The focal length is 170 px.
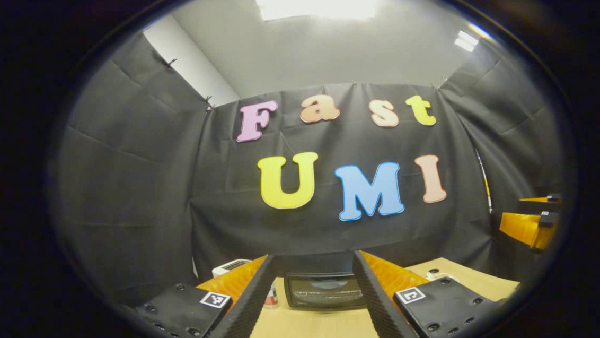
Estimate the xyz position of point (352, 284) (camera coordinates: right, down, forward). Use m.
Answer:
(0.167, 0.423, 0.408)

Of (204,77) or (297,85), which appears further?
(297,85)

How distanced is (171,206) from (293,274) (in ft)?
2.619

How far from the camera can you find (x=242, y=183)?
3.233 feet

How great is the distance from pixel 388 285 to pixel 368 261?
42mm

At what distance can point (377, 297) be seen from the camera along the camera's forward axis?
0.060 metres

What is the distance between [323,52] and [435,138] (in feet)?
5.946

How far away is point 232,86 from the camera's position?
7.640ft

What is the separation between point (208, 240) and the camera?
2.878 feet

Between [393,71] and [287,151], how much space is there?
6.639ft

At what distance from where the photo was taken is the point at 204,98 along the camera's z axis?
4.554 ft

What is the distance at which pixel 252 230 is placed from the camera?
34.60 inches

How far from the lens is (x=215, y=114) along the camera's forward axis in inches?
50.24

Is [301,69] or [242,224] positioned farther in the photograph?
[301,69]

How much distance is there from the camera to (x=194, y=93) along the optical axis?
120.5cm

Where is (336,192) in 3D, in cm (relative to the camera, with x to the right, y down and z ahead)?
(19.4, 14.0, 88.1)

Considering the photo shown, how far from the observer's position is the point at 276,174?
0.963 m

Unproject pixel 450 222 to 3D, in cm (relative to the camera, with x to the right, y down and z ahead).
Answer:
(90.9, 34.3, 66.7)

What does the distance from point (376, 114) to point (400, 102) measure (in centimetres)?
28.1

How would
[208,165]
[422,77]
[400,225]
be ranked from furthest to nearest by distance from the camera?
[422,77] → [208,165] → [400,225]

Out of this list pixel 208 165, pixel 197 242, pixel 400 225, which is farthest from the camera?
pixel 208 165

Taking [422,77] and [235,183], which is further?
[422,77]

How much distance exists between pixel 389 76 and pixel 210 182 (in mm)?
2505
